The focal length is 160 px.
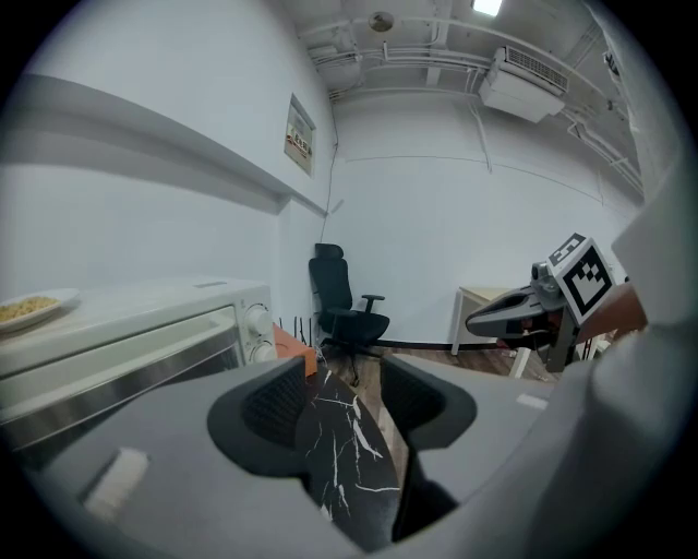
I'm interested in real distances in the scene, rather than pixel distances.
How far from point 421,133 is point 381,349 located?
2.466 meters

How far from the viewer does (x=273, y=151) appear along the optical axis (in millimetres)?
738

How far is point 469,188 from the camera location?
135.9 cm

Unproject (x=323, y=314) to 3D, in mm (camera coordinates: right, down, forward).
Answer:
(-185, 333, 1374)

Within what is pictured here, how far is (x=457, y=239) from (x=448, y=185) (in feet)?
1.902

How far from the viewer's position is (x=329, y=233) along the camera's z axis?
1.765 metres

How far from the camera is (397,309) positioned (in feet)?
5.580

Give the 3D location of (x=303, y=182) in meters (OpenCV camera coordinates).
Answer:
(-0.305, -0.691, 1.103)

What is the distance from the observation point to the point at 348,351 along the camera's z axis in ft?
5.242

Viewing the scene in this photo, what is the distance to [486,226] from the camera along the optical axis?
1.364 meters

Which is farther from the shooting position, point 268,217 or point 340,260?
point 340,260

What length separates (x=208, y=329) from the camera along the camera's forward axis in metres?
0.152

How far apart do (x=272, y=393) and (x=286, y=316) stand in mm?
1178

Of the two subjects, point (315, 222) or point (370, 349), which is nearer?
point (315, 222)

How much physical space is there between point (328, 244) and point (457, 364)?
1784 millimetres

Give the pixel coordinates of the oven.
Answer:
(125, 342)

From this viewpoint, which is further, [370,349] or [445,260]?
[370,349]

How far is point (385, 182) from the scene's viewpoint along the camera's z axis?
1.566 m
